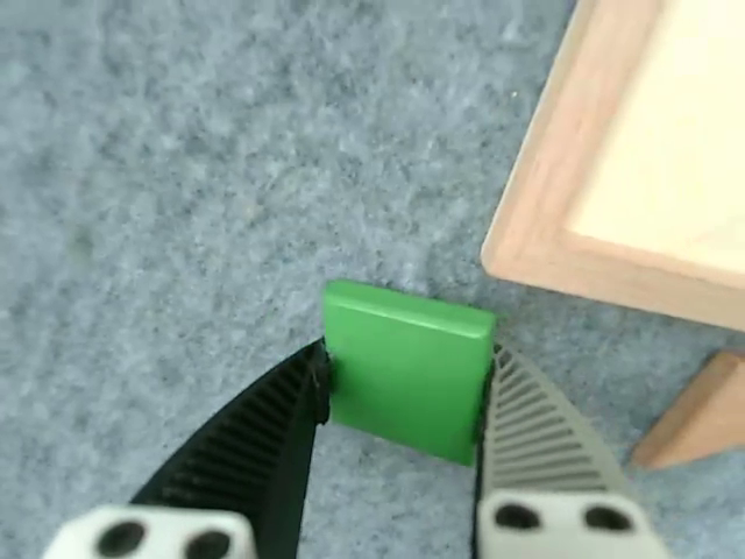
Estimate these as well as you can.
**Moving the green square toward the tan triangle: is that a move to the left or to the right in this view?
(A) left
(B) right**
(B)

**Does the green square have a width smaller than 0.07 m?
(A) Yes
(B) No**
(A)

